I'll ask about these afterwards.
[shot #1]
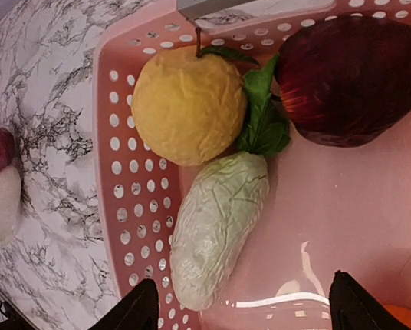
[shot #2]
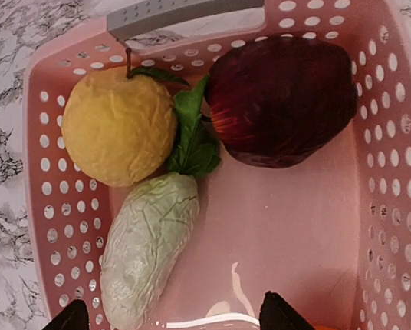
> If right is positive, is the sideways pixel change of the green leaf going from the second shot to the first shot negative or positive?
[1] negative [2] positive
2
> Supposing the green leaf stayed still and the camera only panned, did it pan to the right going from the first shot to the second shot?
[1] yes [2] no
1
